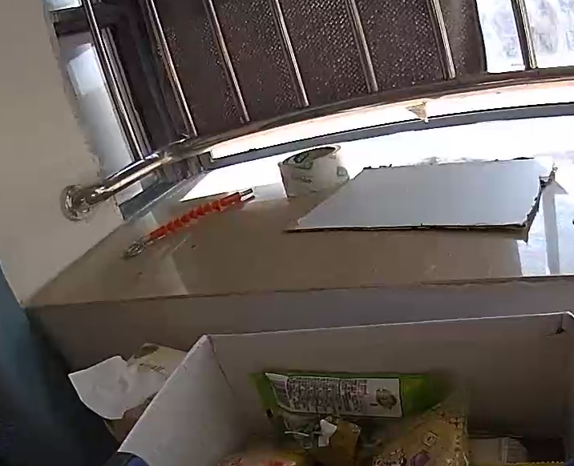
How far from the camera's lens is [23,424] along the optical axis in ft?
1.953

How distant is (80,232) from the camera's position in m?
0.843

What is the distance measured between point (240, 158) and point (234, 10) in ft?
1.166

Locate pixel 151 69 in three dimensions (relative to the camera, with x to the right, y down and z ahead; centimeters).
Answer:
(-29.0, -35.2, 98.2)

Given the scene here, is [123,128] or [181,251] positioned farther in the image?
[123,128]

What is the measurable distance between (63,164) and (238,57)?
1.194 ft

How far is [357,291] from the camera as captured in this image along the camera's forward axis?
407 millimetres

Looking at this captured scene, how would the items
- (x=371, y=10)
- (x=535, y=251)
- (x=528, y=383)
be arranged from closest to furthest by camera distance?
1. (x=528, y=383)
2. (x=535, y=251)
3. (x=371, y=10)

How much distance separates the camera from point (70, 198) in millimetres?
828

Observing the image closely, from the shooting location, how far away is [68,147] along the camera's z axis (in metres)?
0.836

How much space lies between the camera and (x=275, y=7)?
78.9 centimetres

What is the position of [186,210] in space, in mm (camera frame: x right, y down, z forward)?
(-177, -43, 859)

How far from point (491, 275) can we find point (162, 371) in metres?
0.307

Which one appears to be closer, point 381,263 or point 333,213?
point 381,263

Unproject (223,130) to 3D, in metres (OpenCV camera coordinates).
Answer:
(-0.126, -0.203, 0.950)

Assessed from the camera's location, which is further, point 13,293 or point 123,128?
point 123,128

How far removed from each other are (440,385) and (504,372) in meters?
0.048

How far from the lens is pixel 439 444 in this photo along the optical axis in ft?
0.917

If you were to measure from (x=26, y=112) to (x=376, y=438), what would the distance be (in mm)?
756

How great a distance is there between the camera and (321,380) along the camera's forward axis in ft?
1.189

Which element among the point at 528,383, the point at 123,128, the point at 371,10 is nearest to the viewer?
the point at 528,383

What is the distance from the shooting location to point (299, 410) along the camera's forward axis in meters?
0.377

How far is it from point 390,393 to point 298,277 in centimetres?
15.4
